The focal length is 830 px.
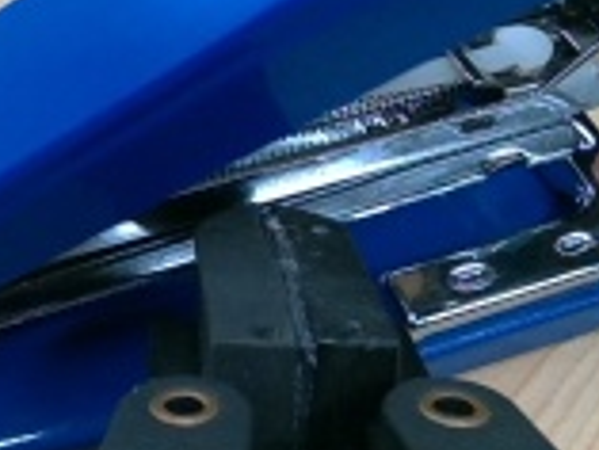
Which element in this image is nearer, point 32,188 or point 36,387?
point 32,188

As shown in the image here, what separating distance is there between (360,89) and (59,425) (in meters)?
0.054

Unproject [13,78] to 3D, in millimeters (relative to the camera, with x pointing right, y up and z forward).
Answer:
(-31, 16, 87)

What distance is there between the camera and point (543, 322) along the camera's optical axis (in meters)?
0.125

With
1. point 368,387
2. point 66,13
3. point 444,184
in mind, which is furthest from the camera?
point 444,184

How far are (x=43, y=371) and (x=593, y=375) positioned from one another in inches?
3.23

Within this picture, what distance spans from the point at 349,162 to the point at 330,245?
3.1 cm

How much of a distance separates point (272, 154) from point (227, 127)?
0.021 meters

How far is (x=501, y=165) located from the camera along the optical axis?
0.121 metres

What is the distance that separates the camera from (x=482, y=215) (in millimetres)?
126

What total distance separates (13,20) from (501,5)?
0.171 feet

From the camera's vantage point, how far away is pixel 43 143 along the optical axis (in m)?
0.081

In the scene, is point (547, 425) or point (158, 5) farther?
point (547, 425)

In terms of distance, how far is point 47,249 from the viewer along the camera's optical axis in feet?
0.288

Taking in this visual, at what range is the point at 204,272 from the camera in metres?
0.077

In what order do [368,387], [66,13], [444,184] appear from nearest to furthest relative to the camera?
[368,387] → [66,13] → [444,184]

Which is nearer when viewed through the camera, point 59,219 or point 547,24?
point 59,219

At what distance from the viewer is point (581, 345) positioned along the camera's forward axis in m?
0.135

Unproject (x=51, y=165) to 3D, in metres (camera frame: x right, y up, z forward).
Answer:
(-0.025, 0.006, 0.081)

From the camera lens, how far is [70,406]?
0.101m

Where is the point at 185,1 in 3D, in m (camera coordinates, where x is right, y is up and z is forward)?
(-0.012, 0.022, 0.082)

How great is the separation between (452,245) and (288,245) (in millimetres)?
45

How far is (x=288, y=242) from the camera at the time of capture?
0.084 meters
